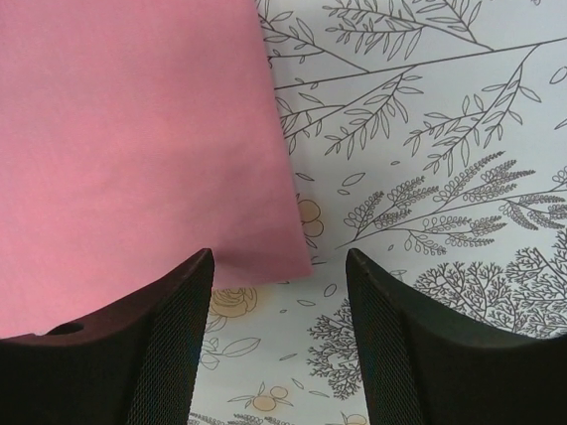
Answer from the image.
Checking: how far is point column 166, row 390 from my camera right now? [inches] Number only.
3.6

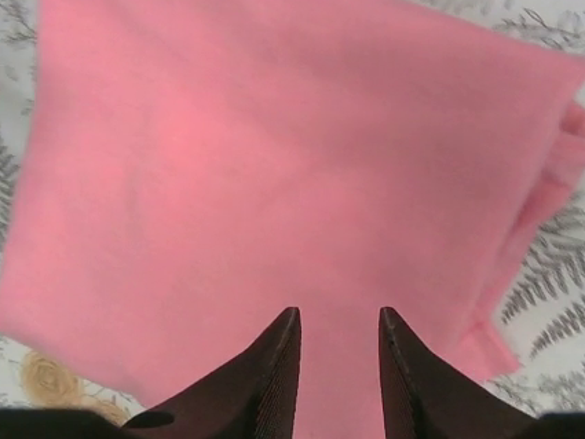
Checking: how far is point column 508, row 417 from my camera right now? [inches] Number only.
2.8

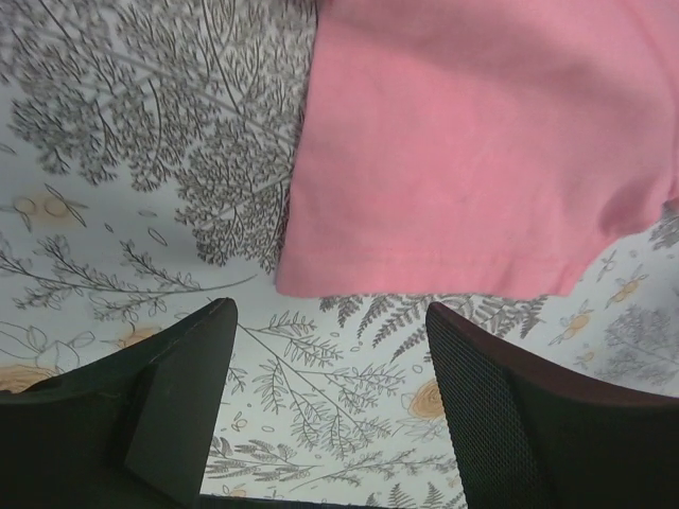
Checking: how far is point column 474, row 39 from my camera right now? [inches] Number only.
5.6

